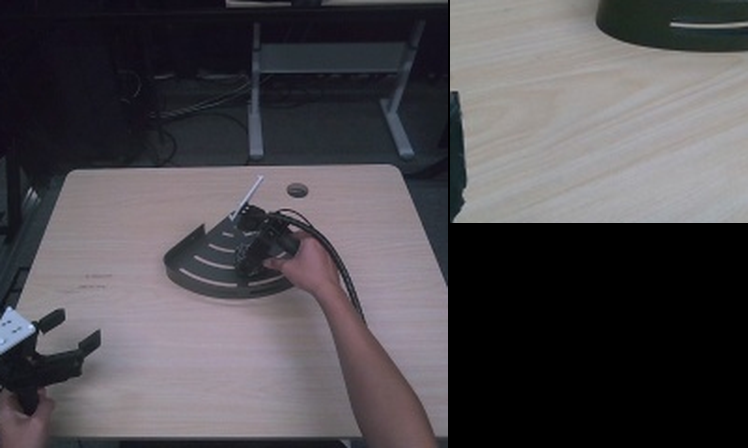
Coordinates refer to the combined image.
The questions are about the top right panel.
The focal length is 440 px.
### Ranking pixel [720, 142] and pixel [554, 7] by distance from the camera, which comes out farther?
Pixel [554, 7].

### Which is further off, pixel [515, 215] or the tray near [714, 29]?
The tray near [714, 29].

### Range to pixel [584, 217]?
Roughly 197 millimeters.

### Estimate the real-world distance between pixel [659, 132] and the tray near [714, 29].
Roughly 104 millimeters.

